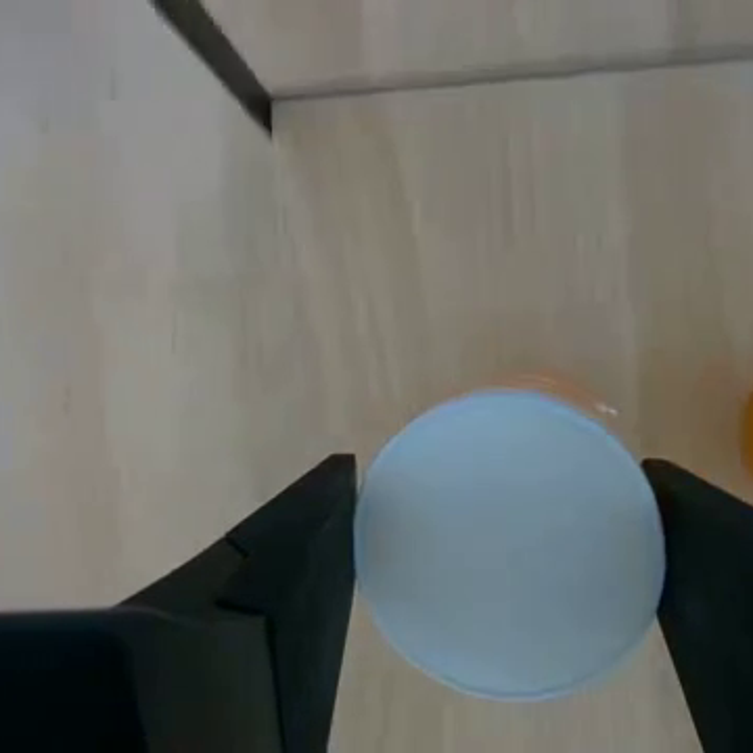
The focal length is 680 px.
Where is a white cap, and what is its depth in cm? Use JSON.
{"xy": [507, 513], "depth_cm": 9.3}
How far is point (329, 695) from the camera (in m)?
0.089
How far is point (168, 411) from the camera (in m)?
0.222
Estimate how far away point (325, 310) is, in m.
0.171
